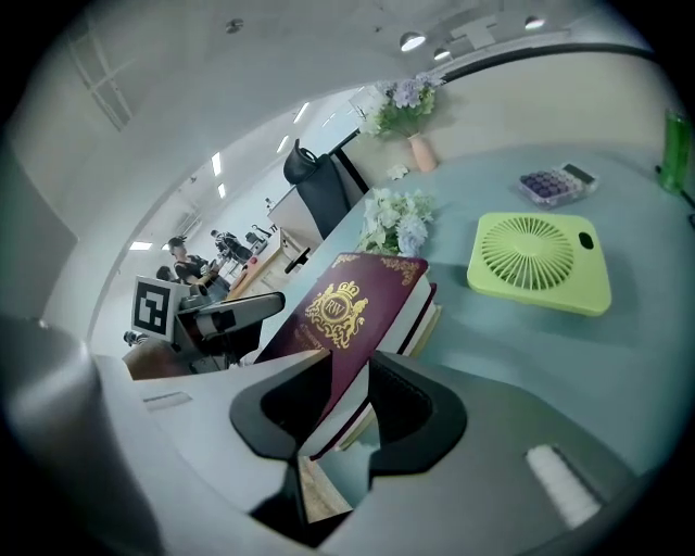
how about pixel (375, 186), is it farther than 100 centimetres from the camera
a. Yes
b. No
b
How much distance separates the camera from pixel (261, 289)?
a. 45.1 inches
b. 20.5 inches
a
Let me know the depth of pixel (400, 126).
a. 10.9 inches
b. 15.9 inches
b
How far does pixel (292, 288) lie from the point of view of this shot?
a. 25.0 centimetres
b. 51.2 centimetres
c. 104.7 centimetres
b
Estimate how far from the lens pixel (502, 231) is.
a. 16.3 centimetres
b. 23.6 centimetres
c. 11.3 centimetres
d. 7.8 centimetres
a
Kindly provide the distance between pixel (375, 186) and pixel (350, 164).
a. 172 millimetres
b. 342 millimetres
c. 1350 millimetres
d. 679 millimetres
a
